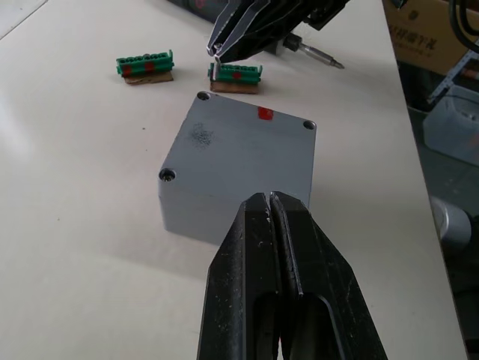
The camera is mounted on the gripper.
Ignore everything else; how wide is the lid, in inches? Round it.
3 inches
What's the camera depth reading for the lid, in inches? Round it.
7 inches
